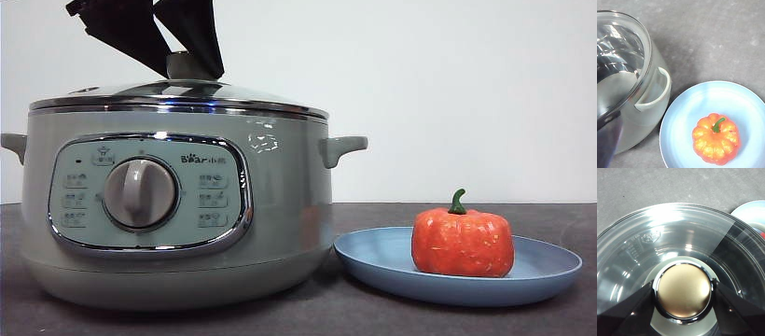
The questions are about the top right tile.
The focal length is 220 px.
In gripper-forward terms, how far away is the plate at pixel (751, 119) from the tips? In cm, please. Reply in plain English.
The forward distance from the fingertips along the tool axis to the plate at pixel (751, 119) is 23.1 cm.
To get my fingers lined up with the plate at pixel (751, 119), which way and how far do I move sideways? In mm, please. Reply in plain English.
Laterally, the plate at pixel (751, 119) lies away from the gripper tips by 93 mm to the right.
